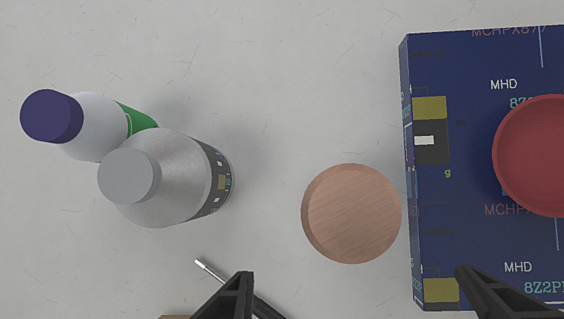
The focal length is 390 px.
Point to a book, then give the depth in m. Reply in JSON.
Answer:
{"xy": [458, 164], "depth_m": 0.300}

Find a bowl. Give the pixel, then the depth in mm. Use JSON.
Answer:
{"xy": [537, 155], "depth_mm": 293}

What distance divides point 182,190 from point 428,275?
0.196 meters

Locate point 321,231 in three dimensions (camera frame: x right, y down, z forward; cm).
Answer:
(2.0, 3.7, 20.0)

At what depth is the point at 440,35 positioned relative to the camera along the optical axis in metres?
0.308

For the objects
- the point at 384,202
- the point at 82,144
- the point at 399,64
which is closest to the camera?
the point at 384,202

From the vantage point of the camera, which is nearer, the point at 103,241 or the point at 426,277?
the point at 426,277

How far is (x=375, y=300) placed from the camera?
326 mm

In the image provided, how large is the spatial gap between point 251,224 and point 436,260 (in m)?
0.152

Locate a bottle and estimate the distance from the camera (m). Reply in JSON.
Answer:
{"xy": [165, 178], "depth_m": 0.219}

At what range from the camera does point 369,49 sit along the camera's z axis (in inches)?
13.41

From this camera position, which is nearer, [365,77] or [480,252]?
[480,252]

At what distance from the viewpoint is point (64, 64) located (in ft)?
1.174

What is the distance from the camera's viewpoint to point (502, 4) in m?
0.336

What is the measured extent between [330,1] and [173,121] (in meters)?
0.176

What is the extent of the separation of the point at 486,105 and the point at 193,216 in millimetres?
237

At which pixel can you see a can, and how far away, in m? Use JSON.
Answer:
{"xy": [351, 213], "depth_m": 0.200}

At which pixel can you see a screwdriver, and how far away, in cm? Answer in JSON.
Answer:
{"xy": [258, 303], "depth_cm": 32.1}

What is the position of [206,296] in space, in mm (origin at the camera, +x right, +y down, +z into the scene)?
(-65, 118, 335)

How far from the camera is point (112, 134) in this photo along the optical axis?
9.97 inches

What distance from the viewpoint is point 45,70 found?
359 mm

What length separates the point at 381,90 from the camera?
33.8cm
